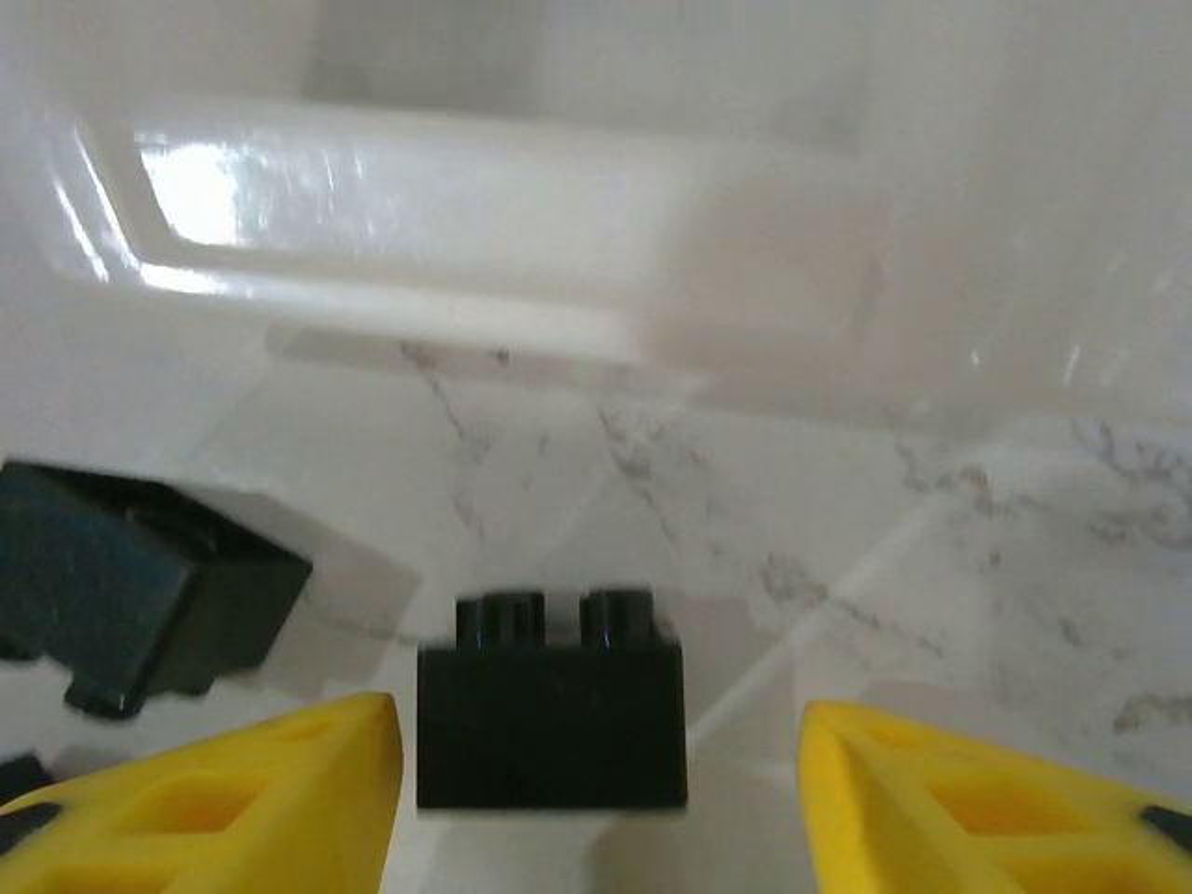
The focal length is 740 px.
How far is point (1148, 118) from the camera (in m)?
0.120
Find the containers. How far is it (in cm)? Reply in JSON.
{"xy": [487, 168], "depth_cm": 8.2}
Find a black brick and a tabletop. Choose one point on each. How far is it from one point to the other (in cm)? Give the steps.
Black brick: pixel (550, 723), depth ≈ 8.4 cm
Tabletop: pixel (745, 485), depth ≈ 11.8 cm
Difference in the image plane ≈ 3.9 cm
Depth difference = 11.8 - 8.4 = 3.4 cm
Total distance = √(difference in the image plane² + depth difference²) = √(3.9² + 3.4²) = 5.2 cm
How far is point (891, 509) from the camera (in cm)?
11.6
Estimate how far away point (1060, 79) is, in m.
0.122
